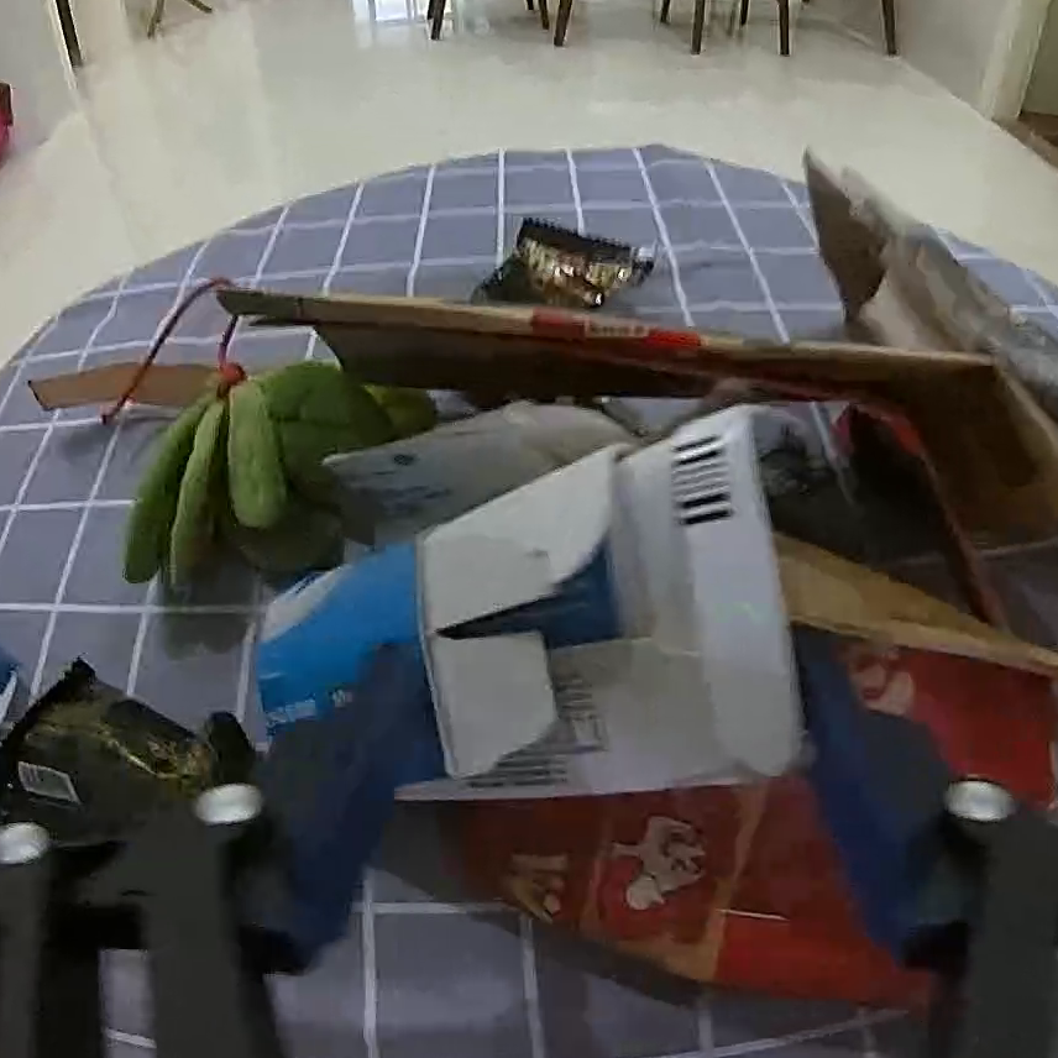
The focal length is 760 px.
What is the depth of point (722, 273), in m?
0.287
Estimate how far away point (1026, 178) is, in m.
1.982
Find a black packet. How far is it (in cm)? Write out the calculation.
Pixel: (554, 267)
Edges: (505, 260), (651, 271)
Span in the image = sqrt((651 - 505)**2 + (271 - 260)**2) = 146 px
Actual span ~ 5.3 cm
Distance = focal length * actual span / span in the image = 760 * 5.3 / 146 = 27.6 cm
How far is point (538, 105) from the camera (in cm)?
207.3
